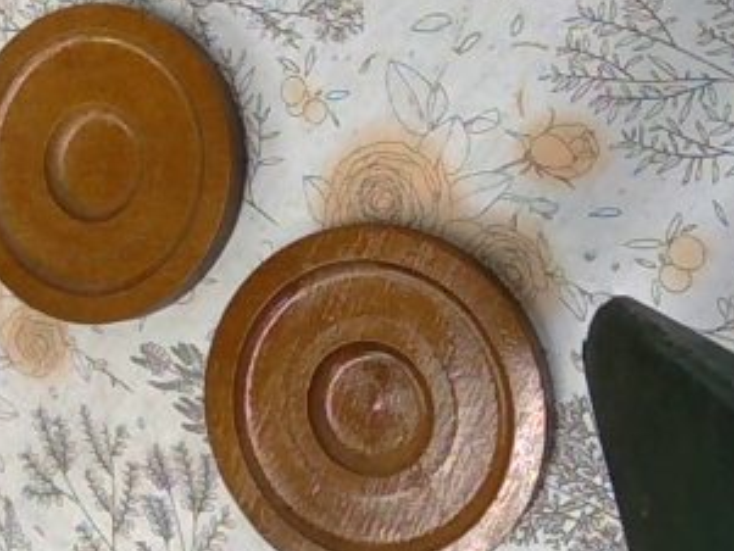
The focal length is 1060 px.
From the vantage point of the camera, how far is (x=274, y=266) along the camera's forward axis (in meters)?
0.33

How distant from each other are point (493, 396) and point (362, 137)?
0.09 metres

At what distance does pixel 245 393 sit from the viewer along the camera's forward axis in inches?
13.24

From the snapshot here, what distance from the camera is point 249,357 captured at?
33.6 centimetres

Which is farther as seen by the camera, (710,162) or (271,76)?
(271,76)

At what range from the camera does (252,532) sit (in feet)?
1.15

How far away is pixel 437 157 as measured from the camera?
321mm

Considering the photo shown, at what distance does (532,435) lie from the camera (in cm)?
30.6

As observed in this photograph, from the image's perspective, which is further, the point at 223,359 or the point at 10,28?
the point at 10,28

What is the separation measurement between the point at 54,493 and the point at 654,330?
296mm

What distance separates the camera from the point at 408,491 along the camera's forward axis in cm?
32.2

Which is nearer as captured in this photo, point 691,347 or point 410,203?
point 691,347

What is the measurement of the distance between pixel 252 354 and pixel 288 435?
27mm

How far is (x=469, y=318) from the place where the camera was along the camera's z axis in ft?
1.01

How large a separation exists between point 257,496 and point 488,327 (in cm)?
9.3

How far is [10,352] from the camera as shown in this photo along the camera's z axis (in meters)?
0.38

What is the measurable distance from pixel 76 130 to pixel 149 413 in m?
0.10

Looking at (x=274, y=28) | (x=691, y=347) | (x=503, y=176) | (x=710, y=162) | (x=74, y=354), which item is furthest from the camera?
(x=74, y=354)

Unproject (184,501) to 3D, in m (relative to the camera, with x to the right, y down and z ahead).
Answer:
(-0.062, 0.075, 0.358)

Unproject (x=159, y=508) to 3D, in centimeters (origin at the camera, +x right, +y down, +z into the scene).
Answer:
(-7.1, 7.9, 36.2)

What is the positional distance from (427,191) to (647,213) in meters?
0.06

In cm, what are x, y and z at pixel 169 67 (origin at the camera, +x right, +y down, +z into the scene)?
(-6.5, -6.9, 34.0)

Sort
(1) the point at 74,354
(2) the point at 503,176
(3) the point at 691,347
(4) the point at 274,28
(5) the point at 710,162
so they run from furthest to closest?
(1) the point at 74,354 > (4) the point at 274,28 > (2) the point at 503,176 > (5) the point at 710,162 > (3) the point at 691,347
